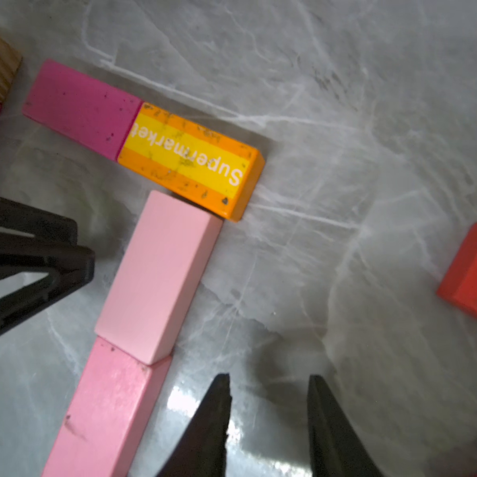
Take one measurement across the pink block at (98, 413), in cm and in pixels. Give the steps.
Real size ≈ 3.1 cm
Endpoints: (70, 402), (144, 431)
Size in the image = sqrt((144 - 70)^2 + (431 - 402)^2) = 79 px
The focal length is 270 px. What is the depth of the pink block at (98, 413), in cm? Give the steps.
Depth = focal length * real size / size in the image = 270 * 3.1 / 79 = 10.6 cm
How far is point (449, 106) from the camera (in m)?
0.108
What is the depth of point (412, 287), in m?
0.104
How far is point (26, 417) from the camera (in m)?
0.127
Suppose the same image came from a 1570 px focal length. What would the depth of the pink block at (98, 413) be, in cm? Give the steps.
Depth = focal length * real size / size in the image = 1570 * 3.1 / 79 = 61.6 cm
